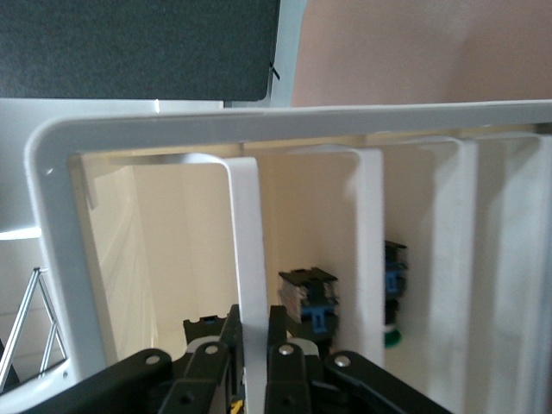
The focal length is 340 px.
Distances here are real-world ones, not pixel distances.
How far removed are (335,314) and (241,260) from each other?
10.1 cm

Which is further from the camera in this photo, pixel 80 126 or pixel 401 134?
pixel 401 134

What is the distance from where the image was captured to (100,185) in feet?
0.56

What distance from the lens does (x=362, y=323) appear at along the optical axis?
181 mm

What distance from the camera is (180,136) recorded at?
0.397ft

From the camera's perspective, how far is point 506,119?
0.592ft

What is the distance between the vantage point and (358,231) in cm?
17.2

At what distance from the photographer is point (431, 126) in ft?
0.54

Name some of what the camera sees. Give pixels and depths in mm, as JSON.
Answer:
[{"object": "top drawer", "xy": [246, 260], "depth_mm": 141}]

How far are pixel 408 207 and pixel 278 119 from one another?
14.1 centimetres

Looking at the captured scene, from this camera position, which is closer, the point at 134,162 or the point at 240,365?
the point at 240,365

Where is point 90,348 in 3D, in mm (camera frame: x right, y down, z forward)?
(-71, 52, 125)

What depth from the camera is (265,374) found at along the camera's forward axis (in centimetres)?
15.0

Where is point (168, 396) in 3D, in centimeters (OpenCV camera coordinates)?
(-2.9, 4.9, 8.7)

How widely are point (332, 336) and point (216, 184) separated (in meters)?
0.21

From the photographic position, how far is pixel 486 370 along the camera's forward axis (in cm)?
26.5

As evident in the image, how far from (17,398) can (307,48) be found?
2.076 ft

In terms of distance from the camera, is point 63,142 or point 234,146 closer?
point 63,142
